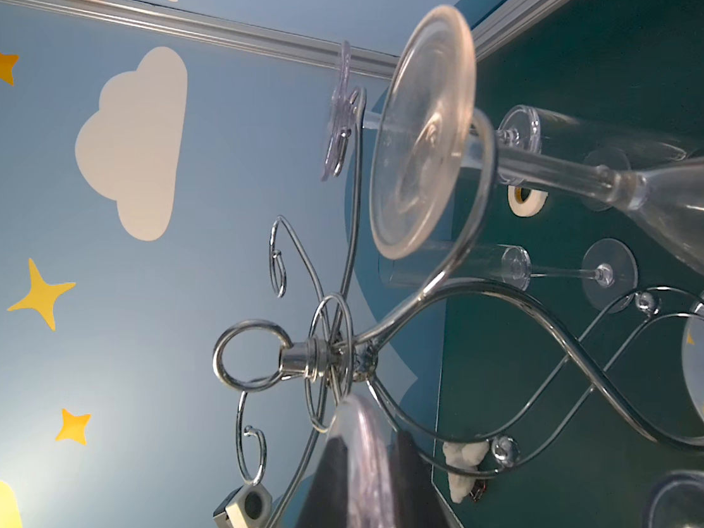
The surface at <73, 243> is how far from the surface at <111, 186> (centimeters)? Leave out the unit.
10.6
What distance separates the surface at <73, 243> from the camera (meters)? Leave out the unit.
0.717
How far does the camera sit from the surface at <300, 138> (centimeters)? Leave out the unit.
78.3
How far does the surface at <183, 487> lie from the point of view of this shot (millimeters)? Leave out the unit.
800
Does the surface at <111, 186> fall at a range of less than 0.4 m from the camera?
Nope.
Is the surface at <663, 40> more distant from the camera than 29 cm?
Yep.
